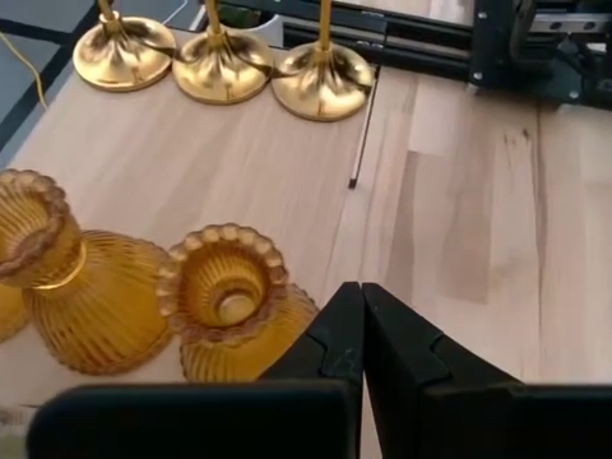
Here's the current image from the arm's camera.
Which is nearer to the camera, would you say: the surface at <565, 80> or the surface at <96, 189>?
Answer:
surface at <96, 189>
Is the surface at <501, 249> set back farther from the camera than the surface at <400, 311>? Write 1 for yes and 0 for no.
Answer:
1
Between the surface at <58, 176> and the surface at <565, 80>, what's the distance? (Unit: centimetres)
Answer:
50.2
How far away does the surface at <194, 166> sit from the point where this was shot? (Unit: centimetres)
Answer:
24.8
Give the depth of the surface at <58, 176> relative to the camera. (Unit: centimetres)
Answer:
24.3
